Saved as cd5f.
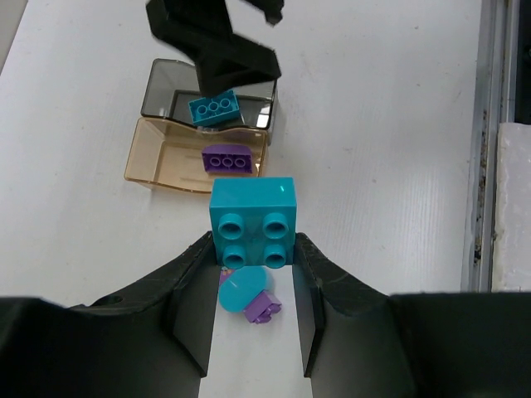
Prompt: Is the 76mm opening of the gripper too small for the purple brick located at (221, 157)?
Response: No

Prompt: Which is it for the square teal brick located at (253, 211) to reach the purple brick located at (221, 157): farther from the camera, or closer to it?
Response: Farther

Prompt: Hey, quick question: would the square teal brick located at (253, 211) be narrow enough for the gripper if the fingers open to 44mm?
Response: Yes

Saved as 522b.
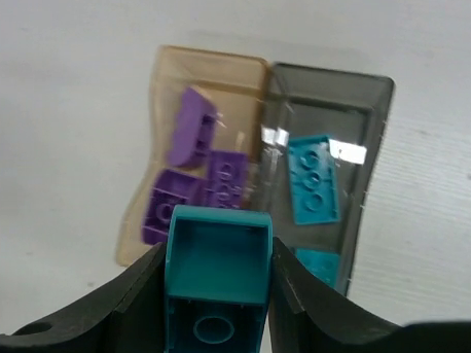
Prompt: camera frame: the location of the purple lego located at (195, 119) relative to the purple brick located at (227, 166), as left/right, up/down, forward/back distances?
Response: 24mm to the left, 35mm up, 3mm back

